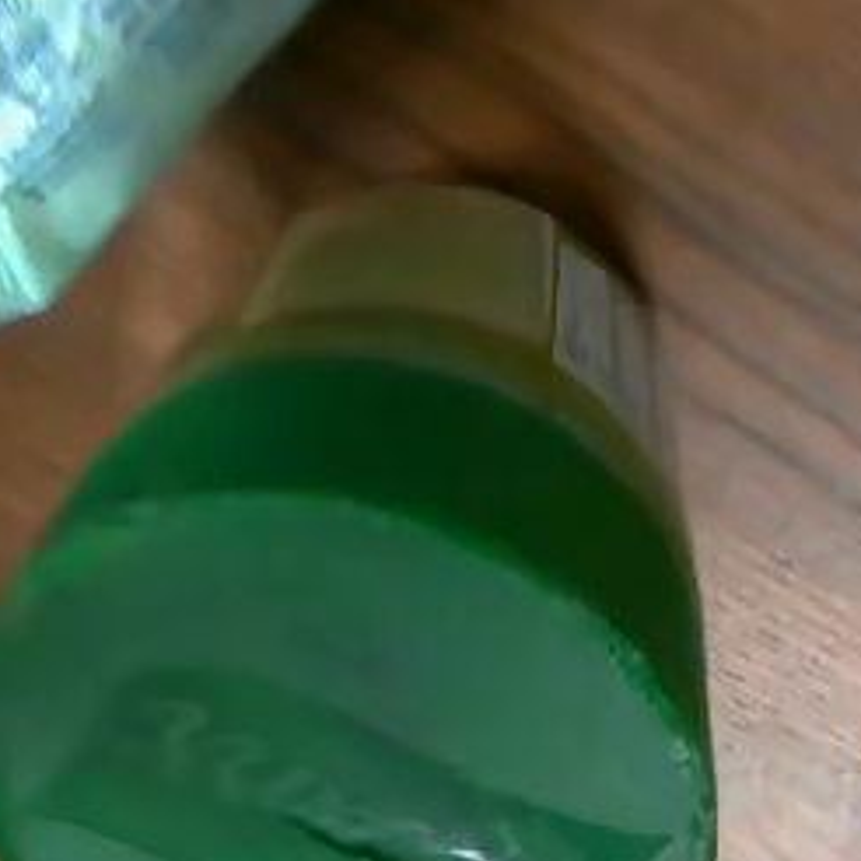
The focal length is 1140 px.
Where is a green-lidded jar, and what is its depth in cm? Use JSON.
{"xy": [337, 698], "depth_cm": 8.7}
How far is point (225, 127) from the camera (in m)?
0.16
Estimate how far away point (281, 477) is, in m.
0.08
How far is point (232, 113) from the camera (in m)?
0.16
